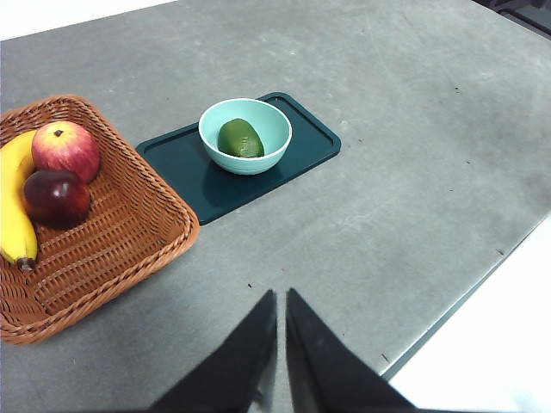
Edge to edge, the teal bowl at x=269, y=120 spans 119 millimeters.
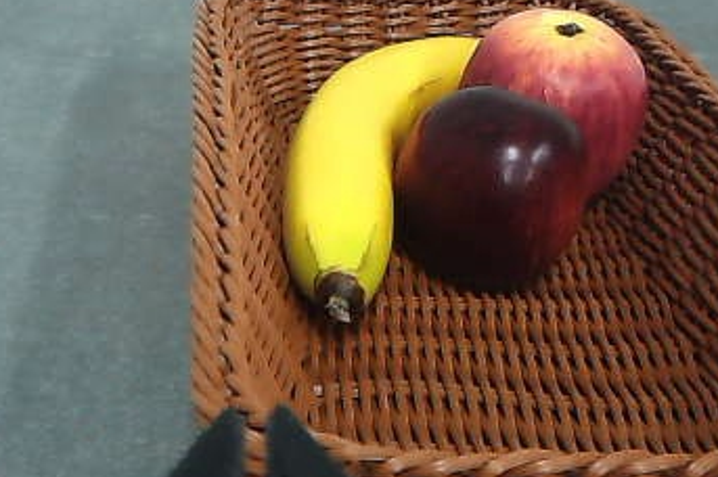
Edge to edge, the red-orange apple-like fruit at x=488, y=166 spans 62 millimeters.
